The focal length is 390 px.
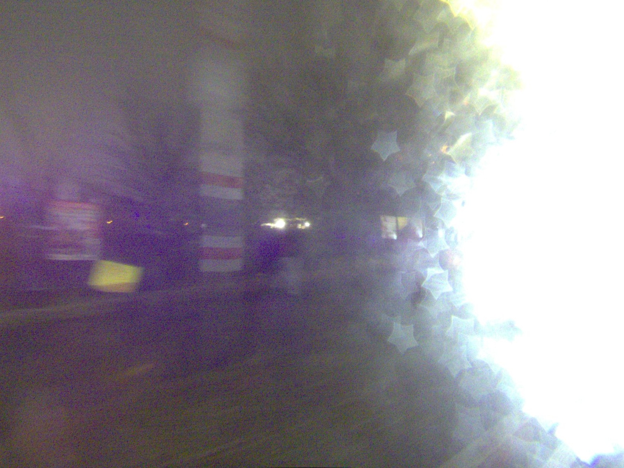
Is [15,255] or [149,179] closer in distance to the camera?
[15,255]

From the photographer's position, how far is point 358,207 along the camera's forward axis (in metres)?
12.9

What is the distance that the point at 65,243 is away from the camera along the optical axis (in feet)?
26.1

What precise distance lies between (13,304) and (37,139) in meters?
5.04

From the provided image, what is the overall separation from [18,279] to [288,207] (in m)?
7.43

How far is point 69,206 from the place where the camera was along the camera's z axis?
8.01 m

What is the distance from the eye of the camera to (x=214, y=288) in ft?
26.6

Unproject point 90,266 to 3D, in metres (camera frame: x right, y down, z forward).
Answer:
(-5.06, 0.73, 8.81)

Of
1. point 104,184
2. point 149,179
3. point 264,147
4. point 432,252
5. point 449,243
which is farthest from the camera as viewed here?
point 449,243

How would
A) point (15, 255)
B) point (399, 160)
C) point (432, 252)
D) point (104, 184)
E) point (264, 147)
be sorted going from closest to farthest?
1. point (15, 255)
2. point (104, 184)
3. point (399, 160)
4. point (264, 147)
5. point (432, 252)

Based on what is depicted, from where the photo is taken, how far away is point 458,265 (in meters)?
15.2

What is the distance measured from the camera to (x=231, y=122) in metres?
3.42

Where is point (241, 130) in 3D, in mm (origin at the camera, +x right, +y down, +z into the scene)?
(-614, -882, 3410)

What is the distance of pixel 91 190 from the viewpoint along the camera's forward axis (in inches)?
329

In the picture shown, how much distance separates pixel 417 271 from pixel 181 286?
7.38 metres

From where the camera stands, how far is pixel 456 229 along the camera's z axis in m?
20.0

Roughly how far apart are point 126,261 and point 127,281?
0.50 m

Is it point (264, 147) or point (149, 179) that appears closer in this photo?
point (149, 179)

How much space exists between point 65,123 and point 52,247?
313 cm

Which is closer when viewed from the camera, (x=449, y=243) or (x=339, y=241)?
(x=339, y=241)

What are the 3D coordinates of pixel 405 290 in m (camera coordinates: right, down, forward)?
(2.13, 1.24, 8.82)

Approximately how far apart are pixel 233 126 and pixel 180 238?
6855 millimetres

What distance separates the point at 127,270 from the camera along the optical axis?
350 inches
